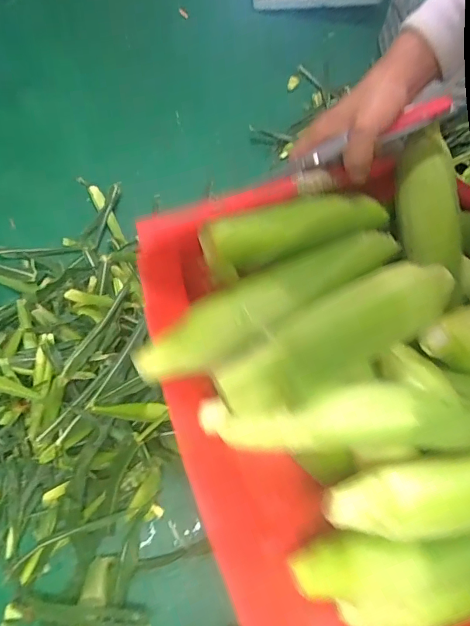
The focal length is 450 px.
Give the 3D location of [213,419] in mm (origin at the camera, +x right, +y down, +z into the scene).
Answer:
(-16, 80, 334)

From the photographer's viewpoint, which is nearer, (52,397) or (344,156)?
(344,156)

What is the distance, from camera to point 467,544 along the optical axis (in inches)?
13.67

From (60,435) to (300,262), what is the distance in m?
0.73

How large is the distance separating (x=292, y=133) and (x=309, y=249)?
1245 millimetres

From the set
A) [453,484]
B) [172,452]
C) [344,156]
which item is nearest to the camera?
[453,484]

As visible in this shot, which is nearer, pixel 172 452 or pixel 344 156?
pixel 344 156

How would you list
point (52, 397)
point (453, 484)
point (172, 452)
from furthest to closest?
point (172, 452) → point (52, 397) → point (453, 484)

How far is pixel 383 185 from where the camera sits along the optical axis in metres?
0.48

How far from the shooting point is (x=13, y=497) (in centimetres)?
93.2

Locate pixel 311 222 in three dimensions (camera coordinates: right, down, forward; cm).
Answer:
(6.7, -8.0, 39.1)

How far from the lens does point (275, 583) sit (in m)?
0.35

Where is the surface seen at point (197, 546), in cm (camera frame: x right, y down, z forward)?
(-8.4, 51.9, 99.0)

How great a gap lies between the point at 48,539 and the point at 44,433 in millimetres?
213

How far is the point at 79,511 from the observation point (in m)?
0.93

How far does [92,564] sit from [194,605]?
0.757 feet

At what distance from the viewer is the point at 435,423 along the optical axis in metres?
0.33

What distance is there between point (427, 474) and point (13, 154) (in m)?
1.65

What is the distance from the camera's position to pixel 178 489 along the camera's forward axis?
102.2cm

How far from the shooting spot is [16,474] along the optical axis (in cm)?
94.0

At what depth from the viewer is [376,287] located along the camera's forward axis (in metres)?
0.36

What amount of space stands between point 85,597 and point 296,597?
73.0 centimetres

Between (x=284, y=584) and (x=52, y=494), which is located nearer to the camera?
(x=284, y=584)
